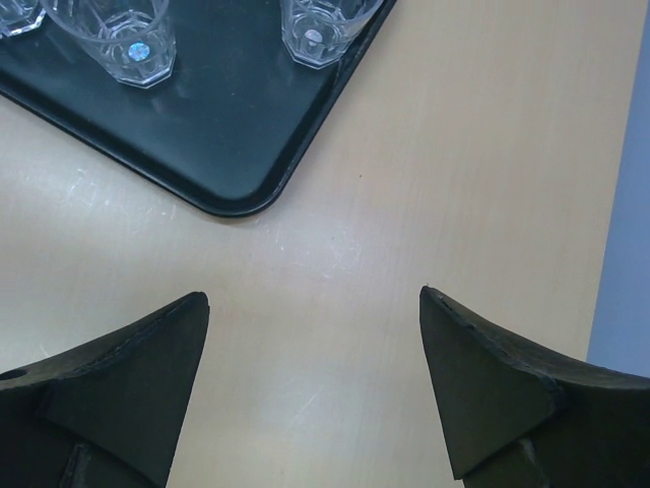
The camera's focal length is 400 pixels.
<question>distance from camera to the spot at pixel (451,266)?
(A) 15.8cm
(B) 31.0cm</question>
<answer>B</answer>
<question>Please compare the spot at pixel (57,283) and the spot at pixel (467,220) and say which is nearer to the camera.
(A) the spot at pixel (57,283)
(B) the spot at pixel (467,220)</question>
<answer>A</answer>
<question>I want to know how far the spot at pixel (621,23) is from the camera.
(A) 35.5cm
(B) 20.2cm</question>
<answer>A</answer>
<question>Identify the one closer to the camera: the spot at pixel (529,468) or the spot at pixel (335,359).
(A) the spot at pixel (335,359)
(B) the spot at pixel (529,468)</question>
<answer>B</answer>
